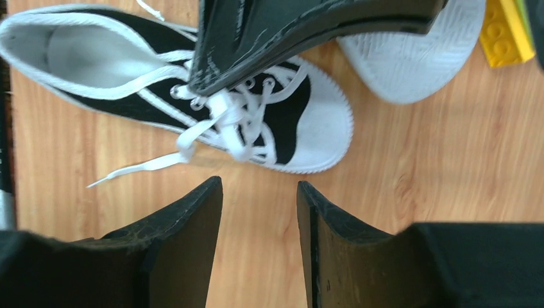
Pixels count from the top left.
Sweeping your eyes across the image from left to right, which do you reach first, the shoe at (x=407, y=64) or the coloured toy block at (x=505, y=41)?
the shoe
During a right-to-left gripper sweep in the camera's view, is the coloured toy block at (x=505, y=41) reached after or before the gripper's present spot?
before
